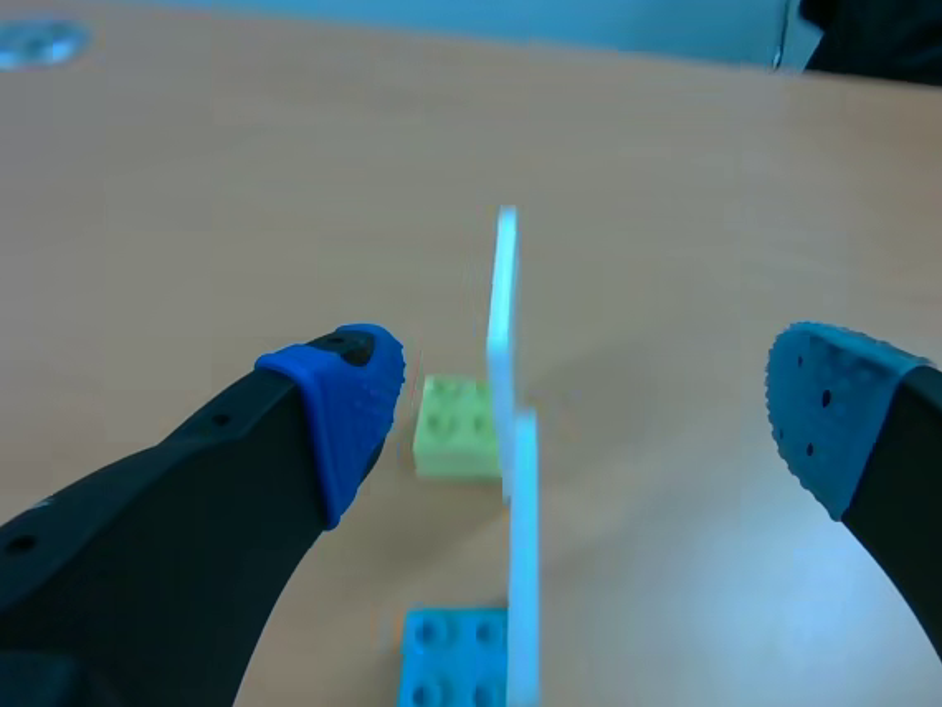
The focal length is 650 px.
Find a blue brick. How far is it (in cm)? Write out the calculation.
Position in the image: (450, 659)
Opposite edges: (402, 657), (506, 657)
Apparent span = 506 − 402 = 104 px
True span ≈ 2.9 cm
Distance from the camera = focal length × true span ÷ apparent span = 650 × 2.9 ÷ 104 = 18.1 cm
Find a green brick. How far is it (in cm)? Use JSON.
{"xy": [451, 425], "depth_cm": 23.2}
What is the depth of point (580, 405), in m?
0.28
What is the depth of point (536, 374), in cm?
28.6
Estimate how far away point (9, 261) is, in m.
0.32
